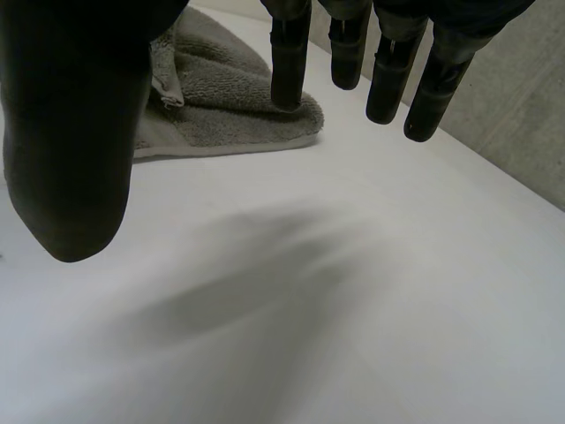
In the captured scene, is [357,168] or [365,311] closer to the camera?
[365,311]

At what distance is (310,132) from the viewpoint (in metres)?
0.41

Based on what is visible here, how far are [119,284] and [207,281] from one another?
54mm

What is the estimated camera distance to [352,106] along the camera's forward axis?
1.879ft

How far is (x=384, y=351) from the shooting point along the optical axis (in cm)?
23.7

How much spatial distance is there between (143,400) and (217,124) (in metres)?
0.27

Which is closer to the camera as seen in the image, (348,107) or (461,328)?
(461,328)

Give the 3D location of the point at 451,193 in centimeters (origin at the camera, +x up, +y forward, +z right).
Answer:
(2.0, 45.2, 22.5)

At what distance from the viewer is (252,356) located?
0.21m

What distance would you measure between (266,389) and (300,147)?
0.918ft

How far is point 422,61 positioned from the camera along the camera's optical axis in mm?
663

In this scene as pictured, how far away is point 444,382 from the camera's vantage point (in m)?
0.23

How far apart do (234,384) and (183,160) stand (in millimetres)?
203

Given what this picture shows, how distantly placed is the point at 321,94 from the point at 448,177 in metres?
0.23

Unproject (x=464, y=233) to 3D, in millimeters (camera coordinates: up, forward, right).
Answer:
(-27, 385, 207)

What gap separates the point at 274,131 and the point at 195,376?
272 mm

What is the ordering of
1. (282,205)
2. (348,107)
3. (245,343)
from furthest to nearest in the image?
(348,107)
(282,205)
(245,343)

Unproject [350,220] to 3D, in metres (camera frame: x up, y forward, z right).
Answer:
(-0.011, 0.334, 0.069)

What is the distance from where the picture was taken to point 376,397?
21.1 centimetres

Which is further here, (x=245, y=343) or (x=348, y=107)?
(x=348, y=107)

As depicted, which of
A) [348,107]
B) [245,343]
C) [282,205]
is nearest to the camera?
[245,343]

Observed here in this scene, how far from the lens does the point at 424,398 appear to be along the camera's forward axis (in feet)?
0.72

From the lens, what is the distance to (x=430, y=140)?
582mm
